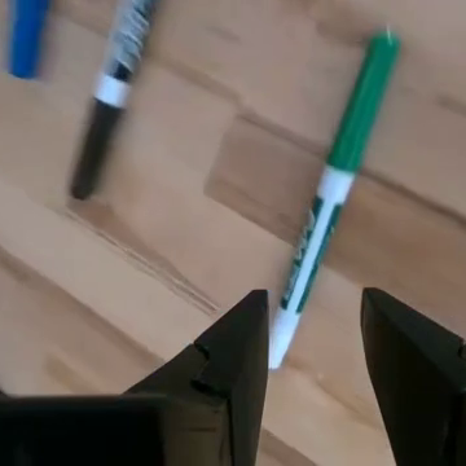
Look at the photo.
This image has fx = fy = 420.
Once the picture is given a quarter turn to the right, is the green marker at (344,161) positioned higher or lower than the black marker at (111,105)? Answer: Lower
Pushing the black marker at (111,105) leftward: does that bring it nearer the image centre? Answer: No
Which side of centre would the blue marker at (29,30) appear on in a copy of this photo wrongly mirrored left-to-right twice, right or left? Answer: Left
